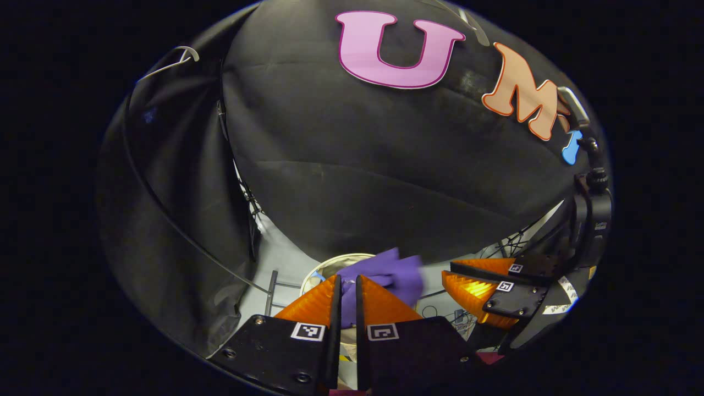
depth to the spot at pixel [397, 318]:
6.3 centimeters
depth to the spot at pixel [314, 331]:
5.0 centimeters
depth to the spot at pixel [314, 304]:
7.9 centimeters
